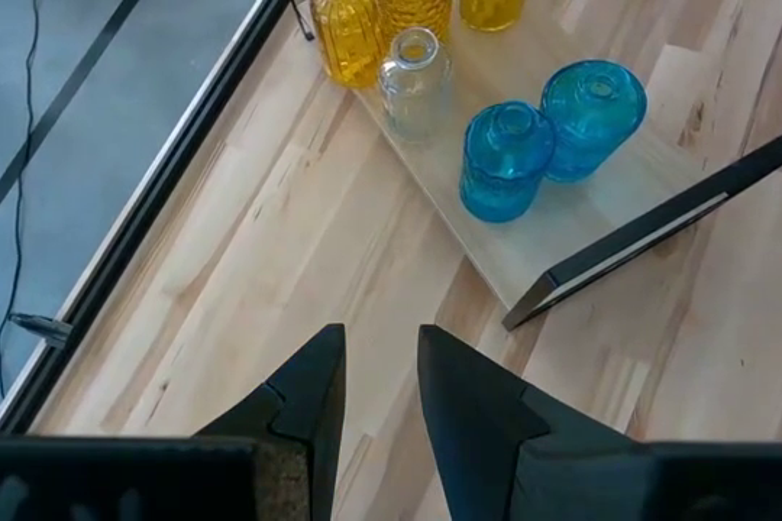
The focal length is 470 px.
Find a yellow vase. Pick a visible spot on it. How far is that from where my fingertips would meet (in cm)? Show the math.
Where the fingertips would meet: at (388, 346), depth ≈ 11.0 cm
Yellow vase: at (356, 73), depth ≈ 44.9 cm
Ahead = object depth - fingertip depth = 44.9 - 11.0 = 33.9 cm
Right of the fingertips ≈ 0.2 cm
Down from the fingertips ≈ -20.3 cm
Total distance = √(ahead² + right² + down²) = √(33.9² + 0.2² + (-20.3)²) = 39.5 cm
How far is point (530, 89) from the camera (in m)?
0.428
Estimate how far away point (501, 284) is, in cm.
38.4
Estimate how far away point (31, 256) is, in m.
1.567
